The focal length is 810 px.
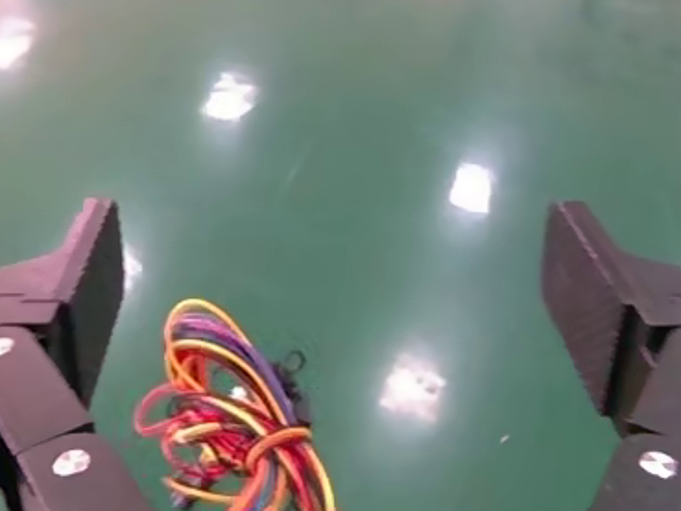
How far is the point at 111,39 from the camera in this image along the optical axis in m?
2.307

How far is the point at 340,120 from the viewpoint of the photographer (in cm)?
224.9

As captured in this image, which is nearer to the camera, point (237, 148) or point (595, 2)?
point (237, 148)

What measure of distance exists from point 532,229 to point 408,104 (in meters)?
0.568

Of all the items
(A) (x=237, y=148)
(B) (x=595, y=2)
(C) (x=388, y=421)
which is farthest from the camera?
(B) (x=595, y=2)

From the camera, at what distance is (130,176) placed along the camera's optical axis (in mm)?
1882

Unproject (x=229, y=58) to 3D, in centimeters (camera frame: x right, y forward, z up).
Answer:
(-33.6, 237.4, 59.6)

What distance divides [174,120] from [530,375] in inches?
42.90

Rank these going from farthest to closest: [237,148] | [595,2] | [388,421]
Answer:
[595,2] → [237,148] → [388,421]

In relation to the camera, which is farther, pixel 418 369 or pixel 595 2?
pixel 595 2

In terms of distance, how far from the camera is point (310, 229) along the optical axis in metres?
1.883

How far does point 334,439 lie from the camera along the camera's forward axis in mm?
1487

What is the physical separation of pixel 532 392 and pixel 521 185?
71.2cm

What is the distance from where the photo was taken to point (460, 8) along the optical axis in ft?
9.580

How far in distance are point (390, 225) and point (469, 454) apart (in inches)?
24.63

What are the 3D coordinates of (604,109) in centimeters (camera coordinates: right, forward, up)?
(84.1, 261.9, 47.2)

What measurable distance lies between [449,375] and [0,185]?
1.059 meters

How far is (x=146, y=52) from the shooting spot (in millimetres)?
2300

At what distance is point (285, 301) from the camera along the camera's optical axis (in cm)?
170.3

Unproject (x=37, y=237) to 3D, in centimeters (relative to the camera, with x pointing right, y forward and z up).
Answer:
(-64.2, 166.3, 3.9)

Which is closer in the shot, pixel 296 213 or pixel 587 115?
pixel 296 213

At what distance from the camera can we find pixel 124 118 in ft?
6.682

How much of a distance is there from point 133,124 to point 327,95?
0.595 metres
